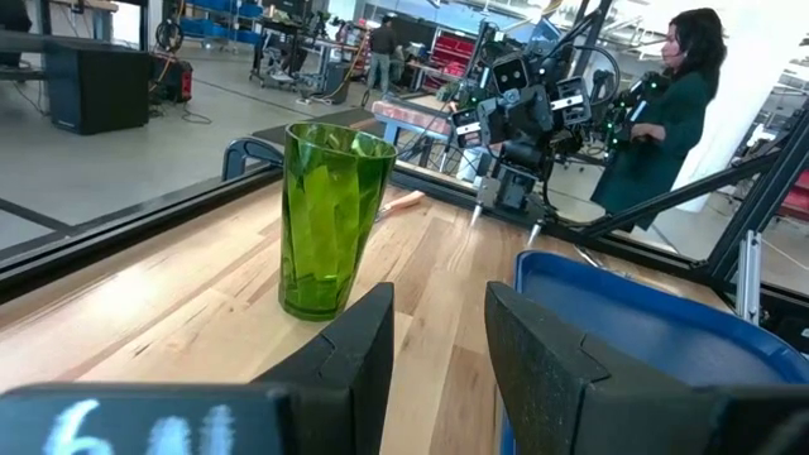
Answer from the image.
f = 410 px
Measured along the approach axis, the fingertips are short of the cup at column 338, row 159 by 20cm.
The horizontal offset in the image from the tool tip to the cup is 6cm left.
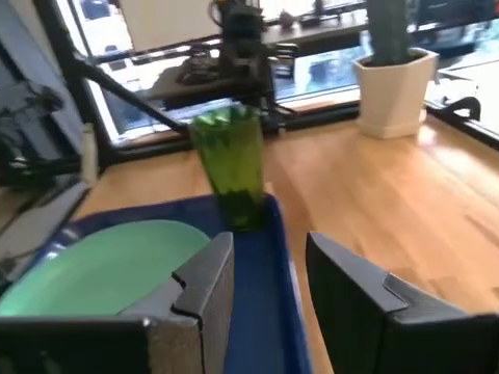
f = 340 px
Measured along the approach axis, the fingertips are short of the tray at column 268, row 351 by 14cm.
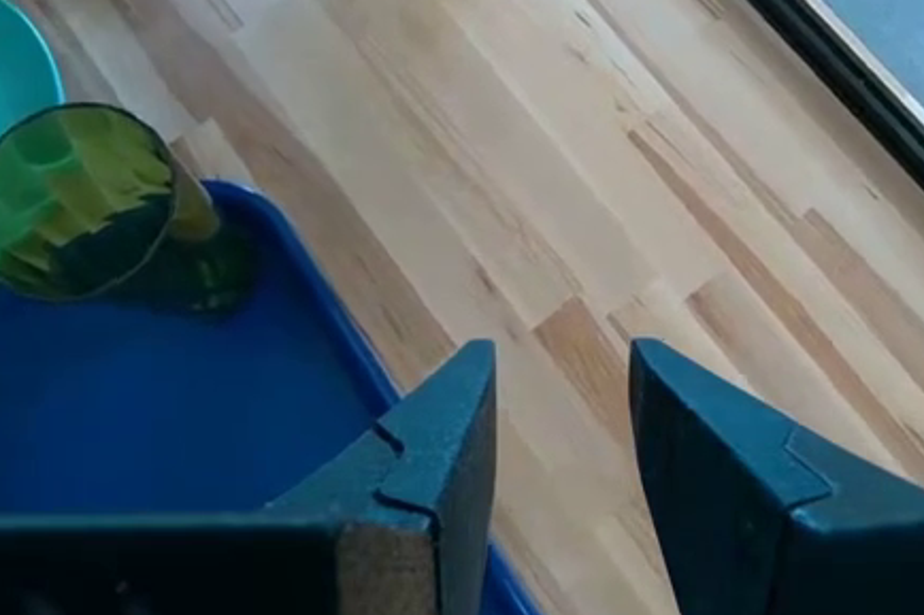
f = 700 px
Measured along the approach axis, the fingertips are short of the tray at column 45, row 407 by 27cm.
